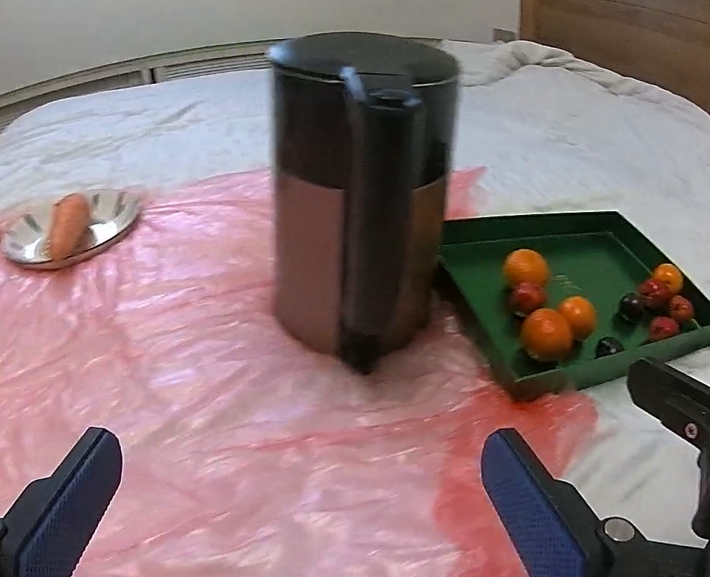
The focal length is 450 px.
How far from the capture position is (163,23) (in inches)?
60.94

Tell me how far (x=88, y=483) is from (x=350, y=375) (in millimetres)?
258

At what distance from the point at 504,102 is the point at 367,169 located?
1001mm

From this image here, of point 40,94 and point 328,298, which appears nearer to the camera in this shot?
point 328,298

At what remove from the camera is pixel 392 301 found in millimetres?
264

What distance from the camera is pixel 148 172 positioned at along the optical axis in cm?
63.2

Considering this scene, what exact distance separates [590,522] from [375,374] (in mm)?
266

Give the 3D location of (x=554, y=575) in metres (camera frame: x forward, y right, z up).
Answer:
(0.069, 0.041, -0.054)

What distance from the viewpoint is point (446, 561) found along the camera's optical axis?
194 mm

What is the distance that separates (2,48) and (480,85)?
1.90 metres

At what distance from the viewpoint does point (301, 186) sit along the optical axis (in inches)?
11.31

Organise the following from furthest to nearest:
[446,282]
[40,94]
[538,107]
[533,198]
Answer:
[40,94] > [538,107] > [533,198] > [446,282]

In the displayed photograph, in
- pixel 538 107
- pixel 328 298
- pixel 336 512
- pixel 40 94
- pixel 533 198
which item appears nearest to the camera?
pixel 336 512

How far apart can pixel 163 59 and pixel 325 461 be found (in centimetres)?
193.5

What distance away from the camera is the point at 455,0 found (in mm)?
1872

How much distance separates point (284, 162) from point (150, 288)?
19.8 cm

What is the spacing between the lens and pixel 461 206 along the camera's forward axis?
20.46 inches

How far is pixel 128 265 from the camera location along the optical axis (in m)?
0.43

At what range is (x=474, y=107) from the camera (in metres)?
0.98

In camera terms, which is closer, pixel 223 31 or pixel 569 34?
pixel 569 34

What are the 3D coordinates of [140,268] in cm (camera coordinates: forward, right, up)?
(42.1, -21.6, 2.2)

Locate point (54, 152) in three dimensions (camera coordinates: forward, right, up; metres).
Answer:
(0.731, -0.591, 0.282)
